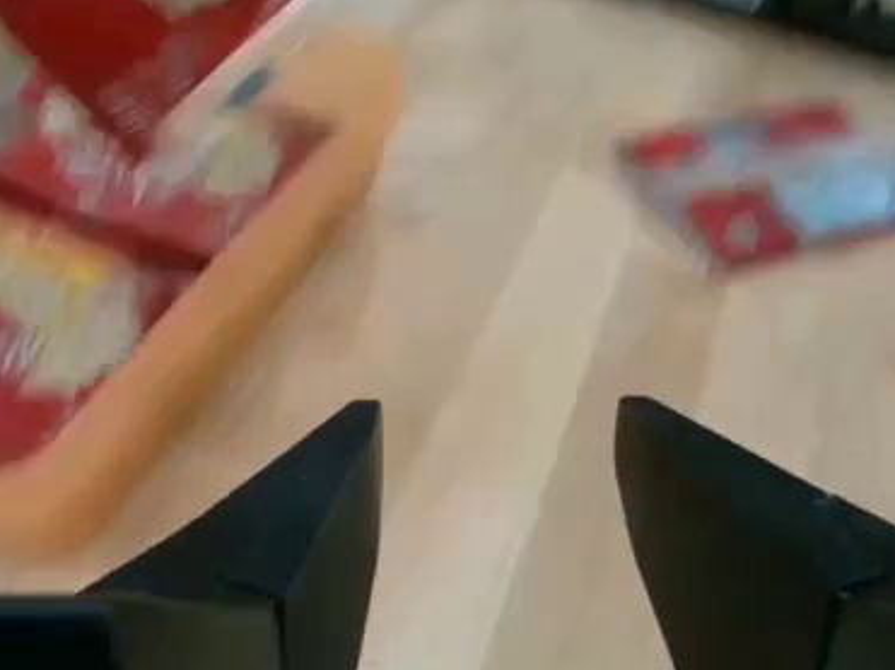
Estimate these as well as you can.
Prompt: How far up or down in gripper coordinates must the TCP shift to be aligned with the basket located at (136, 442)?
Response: For the arm to point straight at the basket located at (136, 442), its up/down shift in the tool frame is 2.9 in down.

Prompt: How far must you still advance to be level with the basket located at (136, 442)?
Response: 5.1 in more.

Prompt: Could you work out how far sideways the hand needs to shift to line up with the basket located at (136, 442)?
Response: 4.2 in to the left to line up with the basket located at (136, 442).

